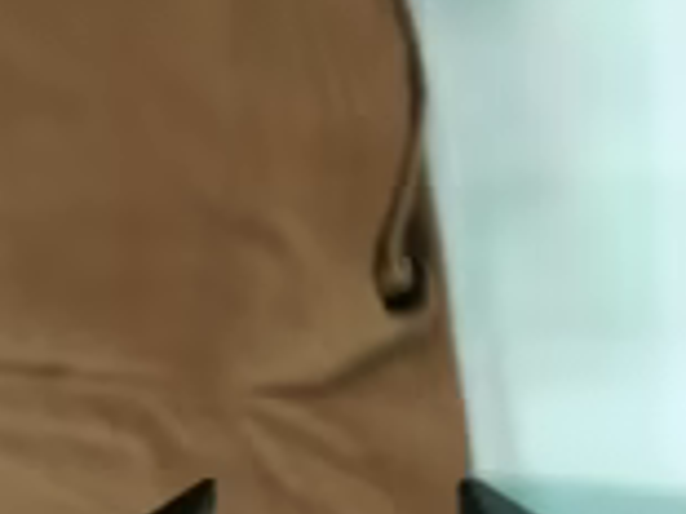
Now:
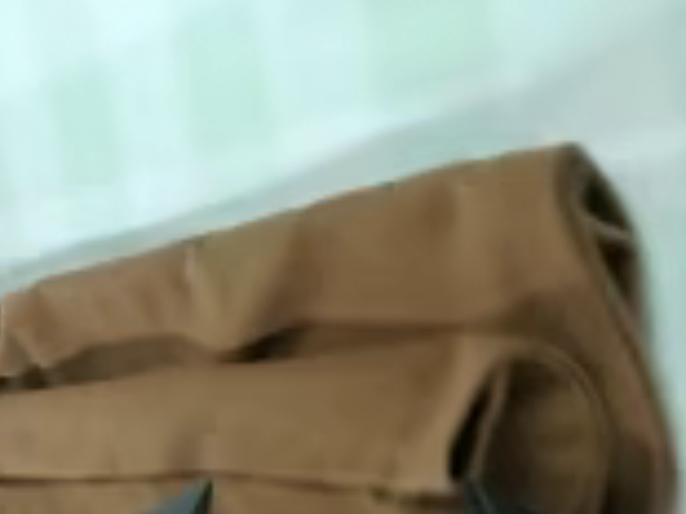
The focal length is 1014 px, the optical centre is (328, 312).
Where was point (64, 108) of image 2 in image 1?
out of view
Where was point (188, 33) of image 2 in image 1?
out of view
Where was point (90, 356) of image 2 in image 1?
out of view
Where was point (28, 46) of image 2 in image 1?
out of view
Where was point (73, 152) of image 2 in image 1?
out of view
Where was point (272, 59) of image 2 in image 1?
out of view
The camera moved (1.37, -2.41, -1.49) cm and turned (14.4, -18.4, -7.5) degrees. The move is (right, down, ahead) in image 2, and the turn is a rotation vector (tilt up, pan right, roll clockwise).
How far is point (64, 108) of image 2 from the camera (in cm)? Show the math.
Match in image 1: out of view, so can't triangulate
Depth ~ 36.7 cm
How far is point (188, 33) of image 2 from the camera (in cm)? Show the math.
Match in image 1: out of view, so can't triangulate
Depth ~ 30.9 cm
